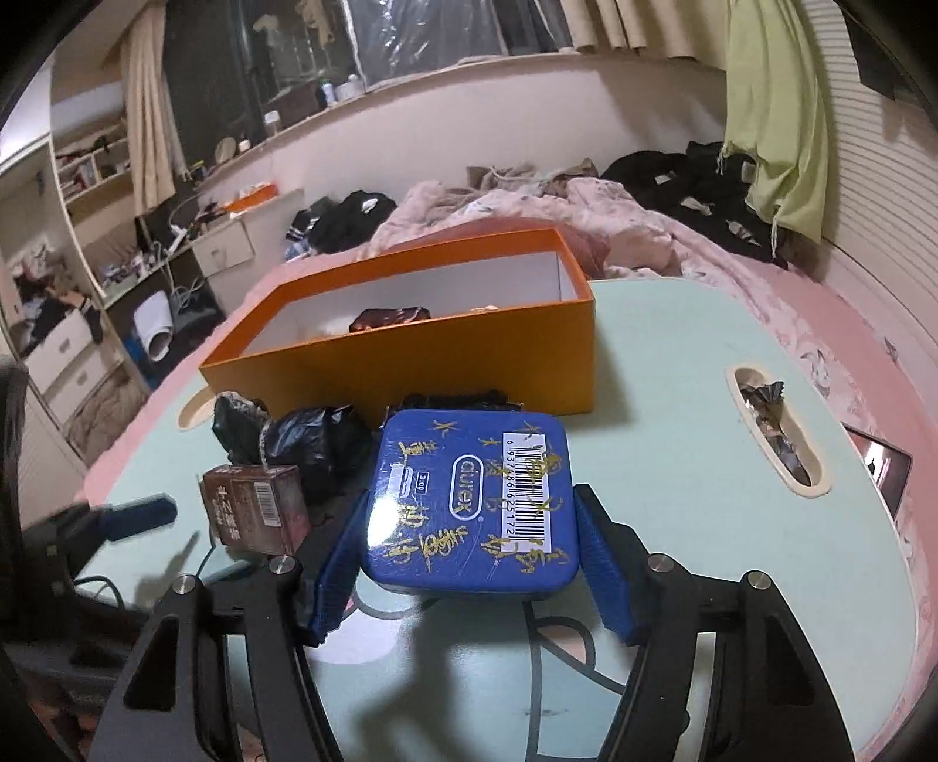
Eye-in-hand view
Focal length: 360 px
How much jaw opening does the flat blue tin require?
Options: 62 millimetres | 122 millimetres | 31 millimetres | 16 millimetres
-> 62 millimetres
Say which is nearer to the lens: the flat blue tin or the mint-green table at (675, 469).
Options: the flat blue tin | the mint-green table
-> the flat blue tin
